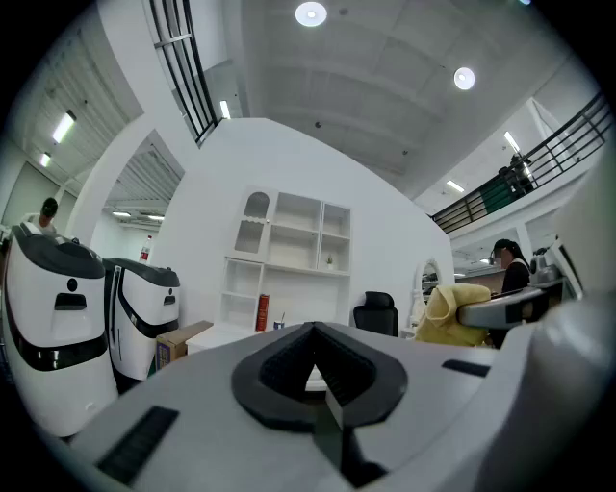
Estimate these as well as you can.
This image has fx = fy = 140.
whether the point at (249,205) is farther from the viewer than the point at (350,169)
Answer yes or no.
No

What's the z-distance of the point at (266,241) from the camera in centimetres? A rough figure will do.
Roughly 106 centimeters from the viewpoint.

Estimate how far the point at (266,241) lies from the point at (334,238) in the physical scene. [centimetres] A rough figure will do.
About 59 centimeters apart.

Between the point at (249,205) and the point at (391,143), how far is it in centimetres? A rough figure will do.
roughly 428 centimeters

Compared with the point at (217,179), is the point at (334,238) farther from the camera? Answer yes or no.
No

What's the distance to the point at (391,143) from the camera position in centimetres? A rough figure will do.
Maybe 320 centimeters.

